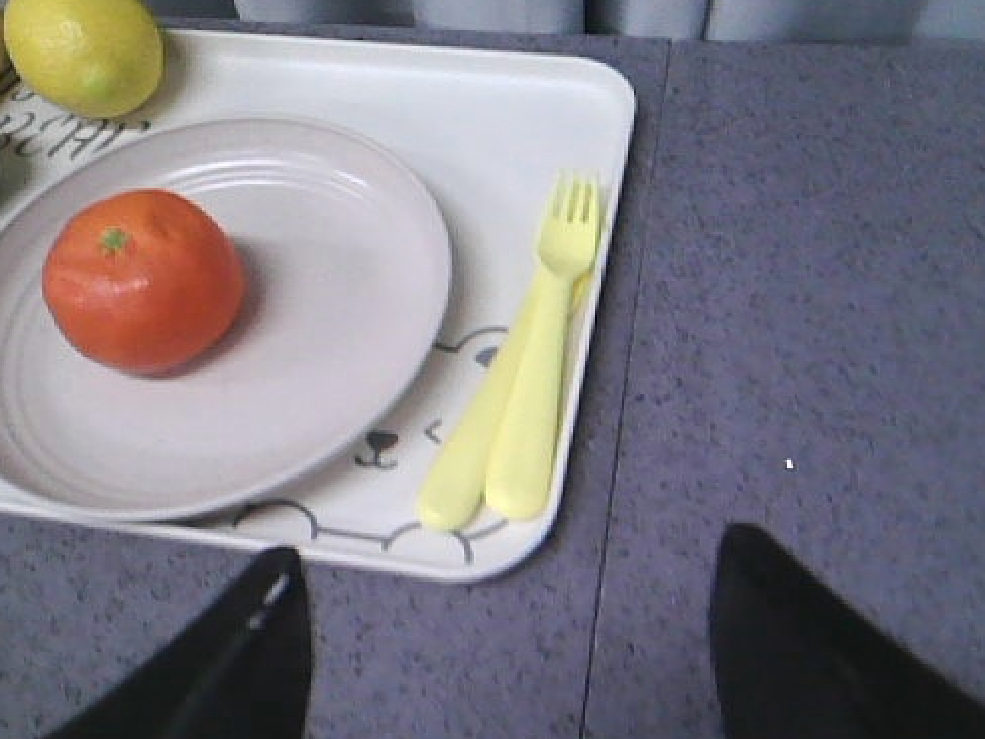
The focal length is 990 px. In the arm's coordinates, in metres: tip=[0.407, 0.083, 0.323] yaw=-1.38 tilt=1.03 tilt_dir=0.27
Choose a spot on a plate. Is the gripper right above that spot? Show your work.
Plate: pixel (340, 235)
Where the gripper would land: below the picture
Offset right in the picture ≈ -0.101 m
Offset up in the picture ≈ 0.254 m
Picture right, in the arm's axes = (cos(yaw), sin(yaw)) = (cos(-1.38), sin(-1.38)) = (0.190, -0.982)
Picture up, in the arm's axes = (-sin(yaw), cos(yaw)) = (0.982, 0.190)
Move = offset right × picture right + offset up × picture up = -0.101 × (0.190, -0.982) + 0.254 × (0.982, 0.190) = (0.230, 0.147) m
New position = tip + move = (0.407, 0.083) + (0.230, 0.147) = (0.637, 0.230) m
Distance to move = √(0.230² + 0.147²) = 0.273 m
Lined up (within 0.02 m)? 0.273 ≥ 0.02, so no
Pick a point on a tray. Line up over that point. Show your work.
Tray: pixel (489, 124)
Where the gripper would land: below the picture
Offset right in the picture ≈ -0.035 m
Offset up in the picture ≈ 0.317 m
Picture right, in the arm's axes = (cos(yaw), sin(yaw)) = (cos(-1.38), sin(-1.38)) = (0.190, -0.982)
Picture up, in the arm's axes = (-sin(yaw), cos(yaw)) = (0.982, 0.190)
Move = offset right × picture right + offset up × picture up = -0.035 × (0.190, -0.982) + 0.317 × (0.982, 0.190) = (0.305, 0.095) m
New position = tip + move = (0.407, 0.083) + (0.305, 0.095) = (0.712, 0.178) m
Distance to move = √(0.305² + 0.095²) = 0.319 m
Lined up already (within 0.02 m)? 0.319 ≥ 0.02, so no
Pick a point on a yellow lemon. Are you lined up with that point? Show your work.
Yellow lemon: pixel (85, 43)
Where the gripper would land: below the picture
Offset right in the picture ≈ -0.206 m
Offset up in the picture ≈ 0.328 m
Picture right, in the arm's axes = (cos(yaw), sin(yaw)) = (cos(-1.38), sin(-1.38)) = (0.190, -0.982)
Picture up, in the arm's axes = (-sin(yaw), cos(yaw)) = (0.982, 0.190)
Move = offset right × picture right + offset up × picture up = -0.206 × (0.190, -0.982) + 0.328 × (0.982, 0.190) = (0.283, 0.265) m
New position = tip + move = (0.407, 0.083) + (0.283, 0.265) = (0.690, 0.348) m
Distance to move = √(0.283² + 0.265²) = 0.388 m
Lined up (within 0.02 m)? 0.388 ≥ 0.02, so no
